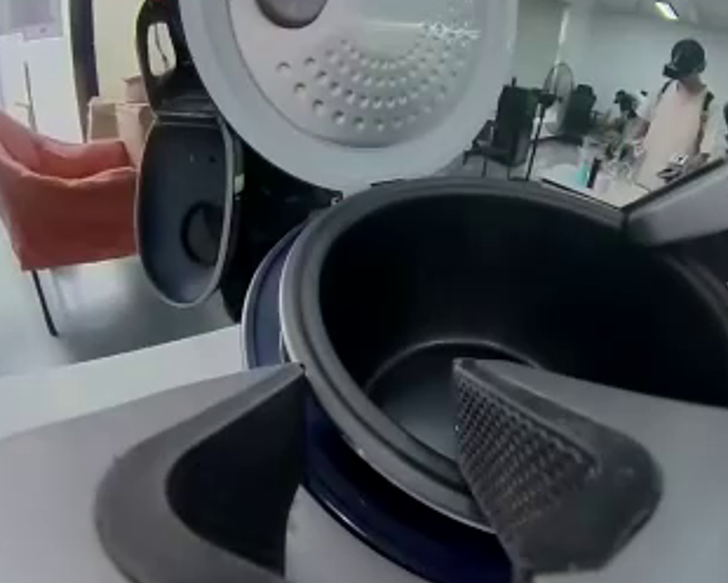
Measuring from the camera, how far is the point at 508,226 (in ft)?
0.667

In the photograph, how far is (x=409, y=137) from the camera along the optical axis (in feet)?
0.836

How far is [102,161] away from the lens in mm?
1401

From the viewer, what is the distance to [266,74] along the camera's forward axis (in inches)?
7.18

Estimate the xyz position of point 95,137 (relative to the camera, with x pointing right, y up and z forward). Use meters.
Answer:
(-1.728, 0.864, 1.796)

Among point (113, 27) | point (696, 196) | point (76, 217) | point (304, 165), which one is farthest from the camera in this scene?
point (113, 27)

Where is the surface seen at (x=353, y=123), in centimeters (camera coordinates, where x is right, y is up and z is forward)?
(-0.8, 11.8, 23.0)

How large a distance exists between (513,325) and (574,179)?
194.5 centimetres

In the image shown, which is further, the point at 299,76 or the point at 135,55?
the point at 135,55

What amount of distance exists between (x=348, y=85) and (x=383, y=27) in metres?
0.054

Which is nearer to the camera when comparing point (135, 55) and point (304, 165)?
point (304, 165)

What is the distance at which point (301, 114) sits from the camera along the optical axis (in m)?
0.206

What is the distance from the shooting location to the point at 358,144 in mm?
237

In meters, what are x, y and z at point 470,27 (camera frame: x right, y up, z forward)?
(0.090, 0.214, 0.229)

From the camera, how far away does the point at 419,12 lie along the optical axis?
20.8 centimetres

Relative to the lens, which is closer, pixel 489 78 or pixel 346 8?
pixel 346 8

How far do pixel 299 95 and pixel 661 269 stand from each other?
253 millimetres

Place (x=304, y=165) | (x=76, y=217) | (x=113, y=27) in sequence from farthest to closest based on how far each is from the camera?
1. (x=113, y=27)
2. (x=76, y=217)
3. (x=304, y=165)

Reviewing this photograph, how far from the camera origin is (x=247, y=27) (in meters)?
0.162

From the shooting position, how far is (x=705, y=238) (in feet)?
0.497

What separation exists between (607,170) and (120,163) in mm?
2531

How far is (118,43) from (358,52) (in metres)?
2.848

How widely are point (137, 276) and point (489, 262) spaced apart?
186.4 cm
